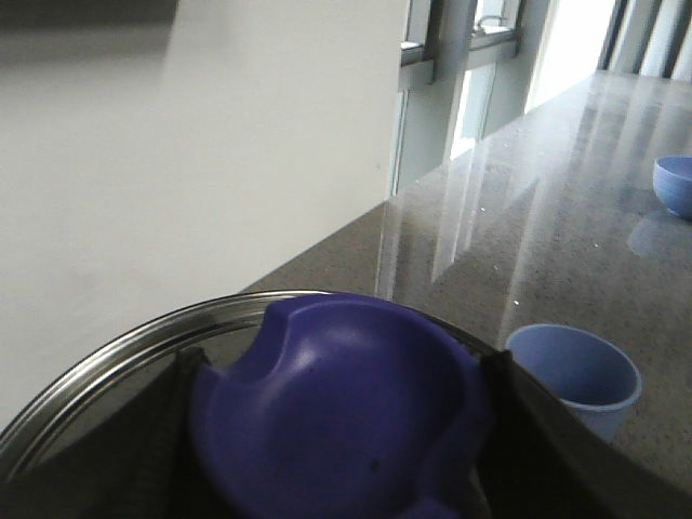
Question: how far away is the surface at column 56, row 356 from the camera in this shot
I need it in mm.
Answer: 408 millimetres

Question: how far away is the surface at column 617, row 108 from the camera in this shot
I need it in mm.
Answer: 1488 millimetres

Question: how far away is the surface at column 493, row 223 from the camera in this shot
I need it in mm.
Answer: 777 millimetres

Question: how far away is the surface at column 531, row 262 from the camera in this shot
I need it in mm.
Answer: 683 millimetres

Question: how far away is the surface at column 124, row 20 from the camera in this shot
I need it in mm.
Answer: 371 millimetres

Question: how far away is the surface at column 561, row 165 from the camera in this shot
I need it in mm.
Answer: 1018 millimetres

